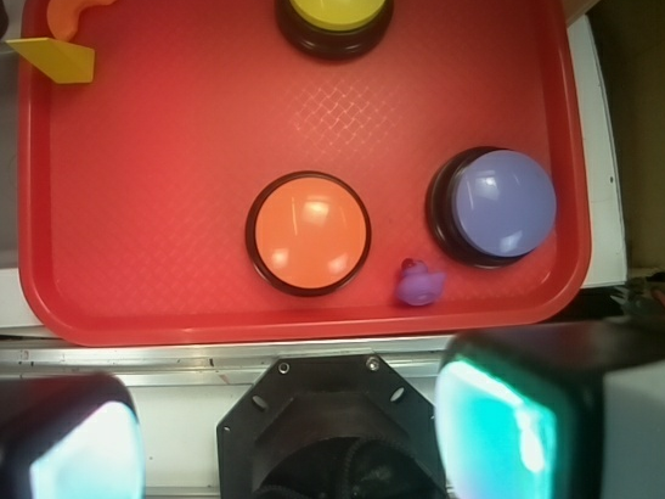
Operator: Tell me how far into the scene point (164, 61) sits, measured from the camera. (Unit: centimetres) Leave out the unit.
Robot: 28.9
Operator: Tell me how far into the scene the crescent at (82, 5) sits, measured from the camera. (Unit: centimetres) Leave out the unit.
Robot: 27.1
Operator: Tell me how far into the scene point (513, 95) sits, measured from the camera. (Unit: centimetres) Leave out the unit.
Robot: 32.6
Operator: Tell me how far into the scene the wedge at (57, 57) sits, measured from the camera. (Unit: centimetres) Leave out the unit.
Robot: 24.8
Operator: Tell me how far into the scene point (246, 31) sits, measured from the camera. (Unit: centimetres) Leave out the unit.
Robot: 29.9
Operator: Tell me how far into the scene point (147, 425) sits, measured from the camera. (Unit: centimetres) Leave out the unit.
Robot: 27.9
